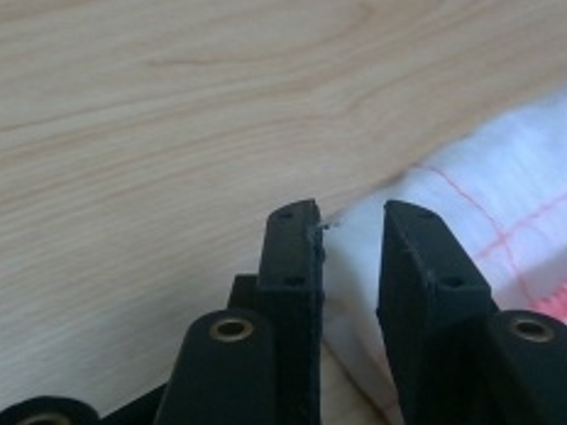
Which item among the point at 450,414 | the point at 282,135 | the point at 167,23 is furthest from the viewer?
the point at 167,23

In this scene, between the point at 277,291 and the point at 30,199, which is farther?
the point at 30,199

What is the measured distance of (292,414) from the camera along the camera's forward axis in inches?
3.03

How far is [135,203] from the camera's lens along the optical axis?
155mm

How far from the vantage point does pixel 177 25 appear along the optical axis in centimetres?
20.0

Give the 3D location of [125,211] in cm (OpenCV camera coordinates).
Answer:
(-4.5, 0.0, 15.4)

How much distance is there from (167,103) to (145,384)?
0.304 ft

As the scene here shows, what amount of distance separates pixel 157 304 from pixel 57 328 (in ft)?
0.08

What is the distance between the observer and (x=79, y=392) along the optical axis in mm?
125

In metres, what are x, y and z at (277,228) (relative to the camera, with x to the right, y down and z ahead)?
(-0.001, 0.003, 0.092)

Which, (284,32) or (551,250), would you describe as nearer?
(551,250)

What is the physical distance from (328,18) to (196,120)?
0.259 feet

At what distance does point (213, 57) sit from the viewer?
0.19 meters

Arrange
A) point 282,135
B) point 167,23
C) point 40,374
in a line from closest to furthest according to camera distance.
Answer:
point 40,374 → point 282,135 → point 167,23

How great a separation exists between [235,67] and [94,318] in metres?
0.10

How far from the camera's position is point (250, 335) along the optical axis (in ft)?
0.23

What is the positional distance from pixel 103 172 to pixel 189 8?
8.3 centimetres

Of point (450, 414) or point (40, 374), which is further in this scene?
point (40, 374)

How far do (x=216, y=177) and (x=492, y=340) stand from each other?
0.11m

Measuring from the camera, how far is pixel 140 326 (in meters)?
0.14

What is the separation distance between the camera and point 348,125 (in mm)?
186

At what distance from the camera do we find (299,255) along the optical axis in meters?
0.08

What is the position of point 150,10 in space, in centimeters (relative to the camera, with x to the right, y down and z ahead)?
(-5.0, -7.5, 20.2)
